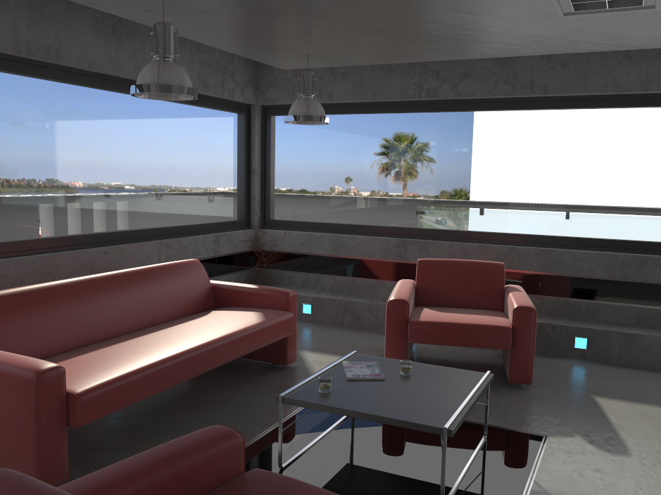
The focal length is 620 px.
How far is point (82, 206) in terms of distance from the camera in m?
5.42

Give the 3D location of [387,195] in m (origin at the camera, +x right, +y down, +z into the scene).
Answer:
(0.64, -0.59, 7.05)

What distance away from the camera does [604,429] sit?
410cm

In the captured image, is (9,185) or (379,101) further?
(379,101)

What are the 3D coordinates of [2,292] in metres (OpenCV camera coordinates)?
(-2.00, 0.27, 3.83)

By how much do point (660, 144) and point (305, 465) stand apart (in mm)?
4531

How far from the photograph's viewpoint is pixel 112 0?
3761mm

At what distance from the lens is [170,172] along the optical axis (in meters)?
6.41

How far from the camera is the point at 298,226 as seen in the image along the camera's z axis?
7.53 meters

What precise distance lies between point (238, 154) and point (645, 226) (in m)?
4.48

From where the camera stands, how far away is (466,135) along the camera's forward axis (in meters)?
6.60

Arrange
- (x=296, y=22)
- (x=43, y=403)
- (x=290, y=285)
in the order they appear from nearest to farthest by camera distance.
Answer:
1. (x=43, y=403)
2. (x=296, y=22)
3. (x=290, y=285)

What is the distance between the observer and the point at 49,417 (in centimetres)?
309

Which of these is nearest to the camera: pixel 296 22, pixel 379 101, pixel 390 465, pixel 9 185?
pixel 390 465

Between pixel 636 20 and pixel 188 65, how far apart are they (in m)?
4.15

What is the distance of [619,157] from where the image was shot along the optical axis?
5.97 meters

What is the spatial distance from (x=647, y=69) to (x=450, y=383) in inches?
149

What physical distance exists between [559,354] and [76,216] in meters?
4.53

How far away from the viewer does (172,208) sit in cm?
647

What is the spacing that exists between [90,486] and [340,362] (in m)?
2.32

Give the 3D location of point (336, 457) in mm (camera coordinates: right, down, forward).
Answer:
(37, 1230, 3637)

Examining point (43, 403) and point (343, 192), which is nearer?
point (43, 403)

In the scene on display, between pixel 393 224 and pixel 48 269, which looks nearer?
pixel 48 269
